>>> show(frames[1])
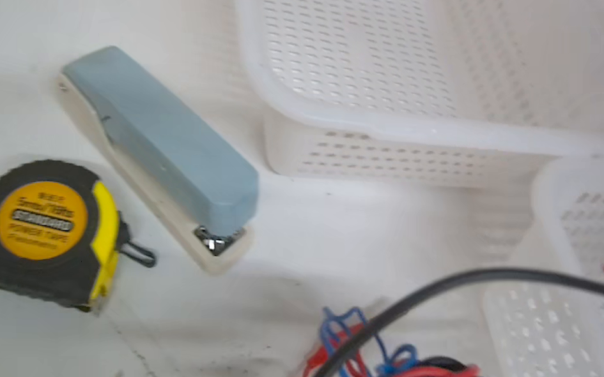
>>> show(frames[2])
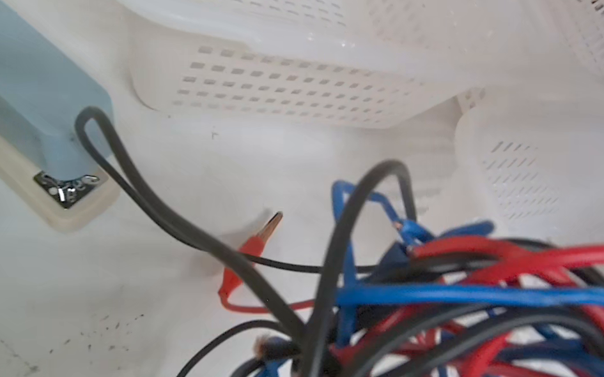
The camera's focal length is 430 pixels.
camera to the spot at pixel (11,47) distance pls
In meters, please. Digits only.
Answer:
0.172
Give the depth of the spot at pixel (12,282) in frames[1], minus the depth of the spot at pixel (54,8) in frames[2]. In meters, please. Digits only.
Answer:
-0.063
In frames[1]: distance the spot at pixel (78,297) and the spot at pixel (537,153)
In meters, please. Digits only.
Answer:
0.255
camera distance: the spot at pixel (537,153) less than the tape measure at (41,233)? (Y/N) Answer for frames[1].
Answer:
N
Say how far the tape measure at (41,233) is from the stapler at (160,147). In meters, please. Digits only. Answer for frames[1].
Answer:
0.072
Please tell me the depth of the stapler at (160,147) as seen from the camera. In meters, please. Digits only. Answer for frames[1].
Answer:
0.225
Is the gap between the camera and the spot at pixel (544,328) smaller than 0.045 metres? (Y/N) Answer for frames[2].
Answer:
N
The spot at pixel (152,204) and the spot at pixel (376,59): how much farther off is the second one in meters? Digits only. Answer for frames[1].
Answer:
0.144
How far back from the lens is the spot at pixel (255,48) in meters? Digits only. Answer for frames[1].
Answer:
0.215
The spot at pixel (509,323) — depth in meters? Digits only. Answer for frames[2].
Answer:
0.072
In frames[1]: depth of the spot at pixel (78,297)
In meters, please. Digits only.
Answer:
0.203
